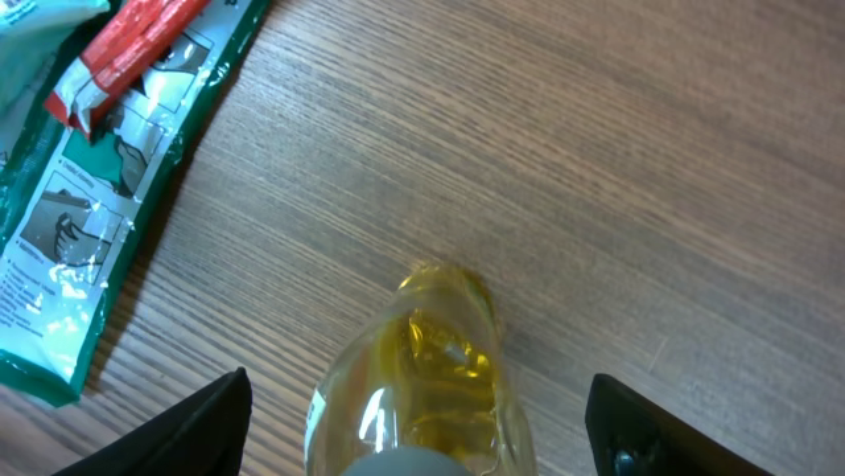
jaw tip to the package located at 148,24 distance ... 205 mm.
jaw alignment to the green packet ... Left by 169 mm / up by 6 mm.
forward fingertip travel left to the green packet ... 130 mm.
